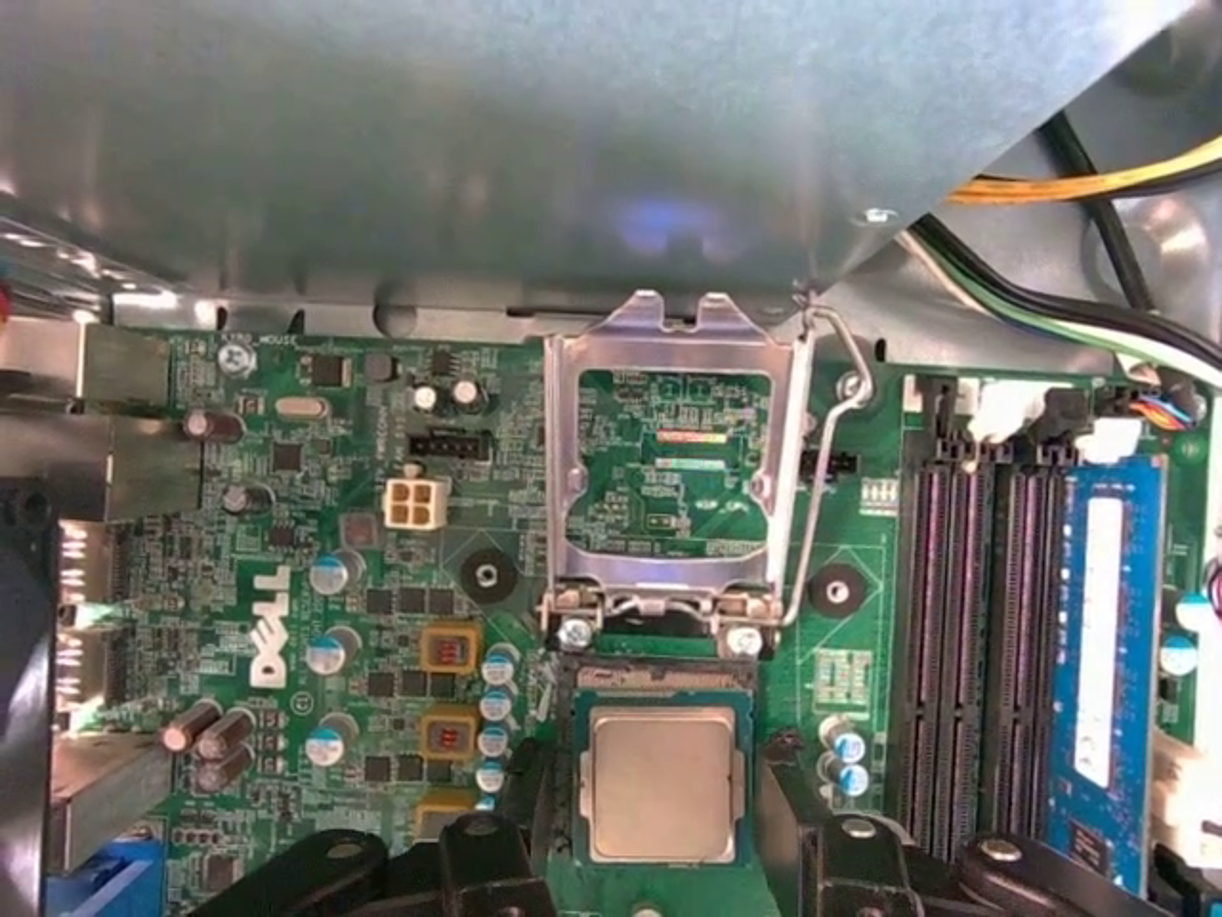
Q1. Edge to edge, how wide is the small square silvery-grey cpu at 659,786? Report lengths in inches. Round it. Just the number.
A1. 1

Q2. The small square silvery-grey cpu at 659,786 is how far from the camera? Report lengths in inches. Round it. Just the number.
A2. 6

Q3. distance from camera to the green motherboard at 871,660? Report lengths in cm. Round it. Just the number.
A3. 16

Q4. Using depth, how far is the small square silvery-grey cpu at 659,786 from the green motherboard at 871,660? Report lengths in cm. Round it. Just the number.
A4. 5

